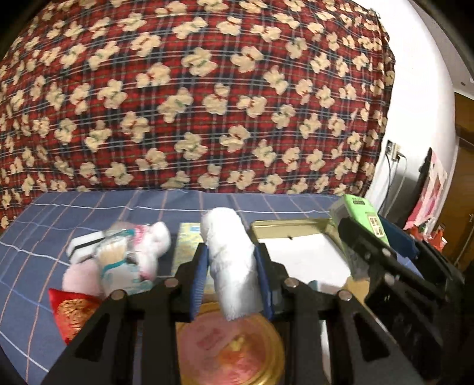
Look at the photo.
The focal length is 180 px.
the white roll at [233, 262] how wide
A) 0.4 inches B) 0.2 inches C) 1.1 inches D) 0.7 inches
C) 1.1 inches
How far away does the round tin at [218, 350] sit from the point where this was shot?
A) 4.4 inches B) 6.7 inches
A) 4.4 inches
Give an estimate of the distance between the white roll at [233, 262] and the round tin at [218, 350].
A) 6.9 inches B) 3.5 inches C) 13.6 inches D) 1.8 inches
B) 3.5 inches
